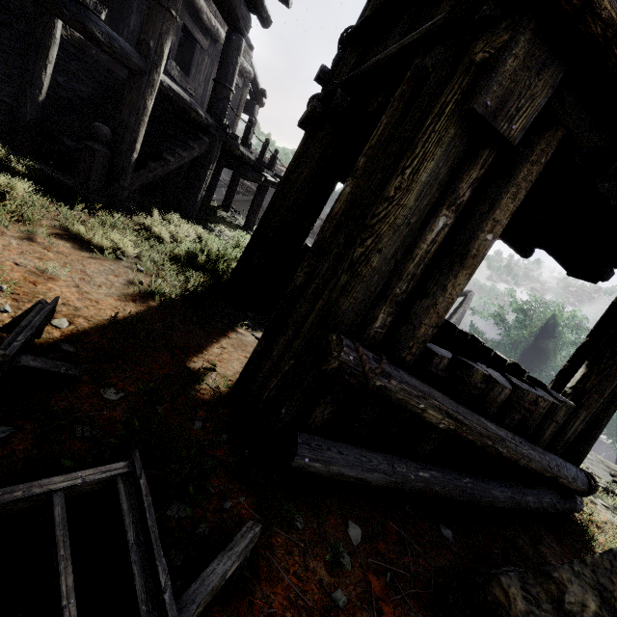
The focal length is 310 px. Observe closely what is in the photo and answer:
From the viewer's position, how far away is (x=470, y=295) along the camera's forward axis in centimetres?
2302

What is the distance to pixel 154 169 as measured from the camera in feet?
19.8

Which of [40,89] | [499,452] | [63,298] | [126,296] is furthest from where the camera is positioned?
[40,89]

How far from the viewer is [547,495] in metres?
3.01

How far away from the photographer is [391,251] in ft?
5.89

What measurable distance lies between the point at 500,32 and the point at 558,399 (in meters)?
2.94

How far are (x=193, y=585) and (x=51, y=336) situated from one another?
6.20 feet

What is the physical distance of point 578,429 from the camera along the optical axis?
323 centimetres

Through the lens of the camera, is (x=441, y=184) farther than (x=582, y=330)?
No

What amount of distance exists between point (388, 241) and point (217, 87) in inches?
288

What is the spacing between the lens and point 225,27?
9.18m

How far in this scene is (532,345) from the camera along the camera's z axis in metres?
29.2

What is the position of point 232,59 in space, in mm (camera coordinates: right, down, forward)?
(-1667, -5491, 6797)

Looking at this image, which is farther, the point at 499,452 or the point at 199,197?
the point at 199,197

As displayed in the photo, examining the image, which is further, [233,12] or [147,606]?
[233,12]

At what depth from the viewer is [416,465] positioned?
2.29 m

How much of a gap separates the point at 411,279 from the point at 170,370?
6.10ft

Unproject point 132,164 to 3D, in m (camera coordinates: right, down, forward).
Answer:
(-3.10, -2.54, 5.43)

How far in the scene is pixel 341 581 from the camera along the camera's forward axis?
1.58 m

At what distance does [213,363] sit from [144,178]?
494 centimetres

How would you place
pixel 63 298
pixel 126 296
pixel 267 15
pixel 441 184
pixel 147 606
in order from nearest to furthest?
pixel 147 606 → pixel 441 184 → pixel 63 298 → pixel 126 296 → pixel 267 15

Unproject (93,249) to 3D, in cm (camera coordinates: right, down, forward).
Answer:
(-260, -72, 372)

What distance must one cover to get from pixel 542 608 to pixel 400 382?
1.28 metres
